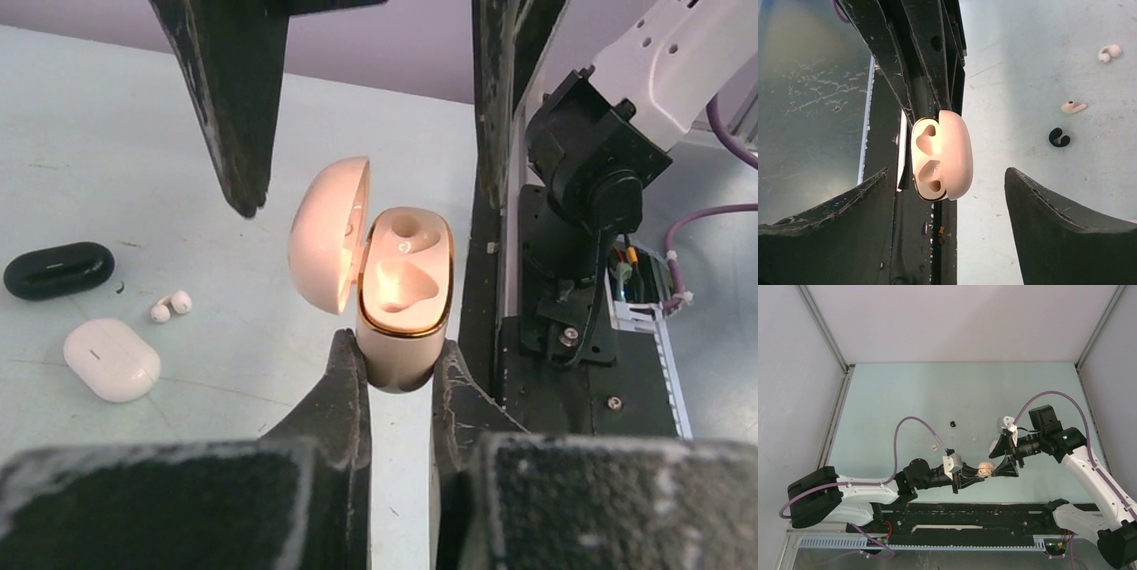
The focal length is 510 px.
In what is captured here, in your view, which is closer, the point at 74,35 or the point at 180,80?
the point at 180,80

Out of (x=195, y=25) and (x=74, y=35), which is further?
(x=74, y=35)

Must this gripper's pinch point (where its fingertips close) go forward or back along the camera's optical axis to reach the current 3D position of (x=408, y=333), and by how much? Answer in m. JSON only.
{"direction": "back", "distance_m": 0.036}

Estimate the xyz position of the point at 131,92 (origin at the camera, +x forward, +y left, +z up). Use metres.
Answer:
(0.577, 0.271, 0.211)

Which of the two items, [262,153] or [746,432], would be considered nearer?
[262,153]

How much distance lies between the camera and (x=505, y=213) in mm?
474

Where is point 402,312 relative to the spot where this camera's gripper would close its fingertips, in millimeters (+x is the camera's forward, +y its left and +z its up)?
(-34, 3, 12)

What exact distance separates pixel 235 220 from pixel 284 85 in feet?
0.795

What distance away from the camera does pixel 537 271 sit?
0.400 m

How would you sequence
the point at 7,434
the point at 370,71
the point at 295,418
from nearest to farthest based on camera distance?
the point at 295,418 < the point at 7,434 < the point at 370,71

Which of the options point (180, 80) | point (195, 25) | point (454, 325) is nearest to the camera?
point (195, 25)

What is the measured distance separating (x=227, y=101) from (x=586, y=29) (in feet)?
1.873

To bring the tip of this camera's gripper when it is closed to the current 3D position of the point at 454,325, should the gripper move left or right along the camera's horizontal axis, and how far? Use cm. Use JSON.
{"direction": "right", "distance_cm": 4.8}

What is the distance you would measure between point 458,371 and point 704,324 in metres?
0.369

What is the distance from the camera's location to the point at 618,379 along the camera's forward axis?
13.63 inches

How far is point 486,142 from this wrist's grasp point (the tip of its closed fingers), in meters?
0.062

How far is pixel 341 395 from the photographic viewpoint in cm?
10.0

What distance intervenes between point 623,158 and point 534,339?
13.6 centimetres

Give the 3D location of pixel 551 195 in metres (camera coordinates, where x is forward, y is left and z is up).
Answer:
(0.370, -0.128, 0.066)

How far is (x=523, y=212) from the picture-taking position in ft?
1.487

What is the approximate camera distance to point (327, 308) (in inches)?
4.50

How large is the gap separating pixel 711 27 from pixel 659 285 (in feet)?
0.692

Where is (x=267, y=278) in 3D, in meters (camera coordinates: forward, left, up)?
(0.402, 0.086, 0.005)

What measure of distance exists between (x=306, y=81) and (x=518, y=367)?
44.1cm

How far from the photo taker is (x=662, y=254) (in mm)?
442

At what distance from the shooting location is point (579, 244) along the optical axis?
366mm

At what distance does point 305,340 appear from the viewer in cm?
36.5
